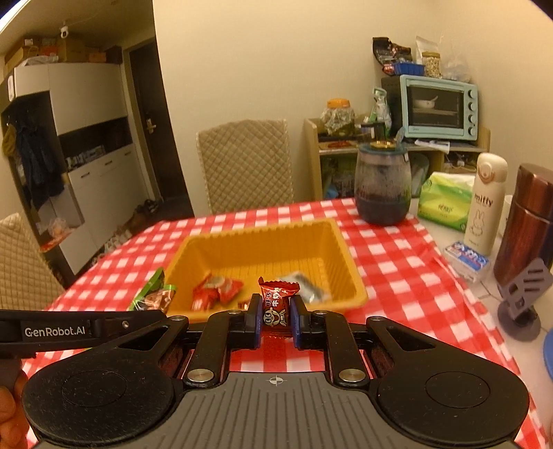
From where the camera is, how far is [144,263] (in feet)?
1.716

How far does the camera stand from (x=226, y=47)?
42.86 inches

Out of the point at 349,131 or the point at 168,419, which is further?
the point at 349,131

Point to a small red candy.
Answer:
(277, 299)

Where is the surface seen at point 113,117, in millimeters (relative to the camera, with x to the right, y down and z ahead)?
(-1853, -1383, 2279)

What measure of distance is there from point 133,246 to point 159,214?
249.3 centimetres

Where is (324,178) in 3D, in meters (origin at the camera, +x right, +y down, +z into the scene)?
(0.241, -0.304, 1.252)

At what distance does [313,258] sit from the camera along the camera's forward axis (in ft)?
1.506

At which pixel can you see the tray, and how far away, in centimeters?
[266, 235], 45.2 centimeters

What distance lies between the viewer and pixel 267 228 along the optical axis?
1.480ft

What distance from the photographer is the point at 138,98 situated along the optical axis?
2573 millimetres

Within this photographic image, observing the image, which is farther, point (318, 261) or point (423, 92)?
point (423, 92)

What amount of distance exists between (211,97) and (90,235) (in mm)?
1749

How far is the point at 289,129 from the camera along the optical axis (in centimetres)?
130.1

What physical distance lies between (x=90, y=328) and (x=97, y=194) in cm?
265.8

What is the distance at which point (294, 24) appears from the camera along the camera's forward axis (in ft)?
3.332

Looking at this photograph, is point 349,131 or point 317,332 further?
point 349,131

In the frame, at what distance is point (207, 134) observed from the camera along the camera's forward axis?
1114 mm

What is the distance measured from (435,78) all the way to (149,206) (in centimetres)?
309.1
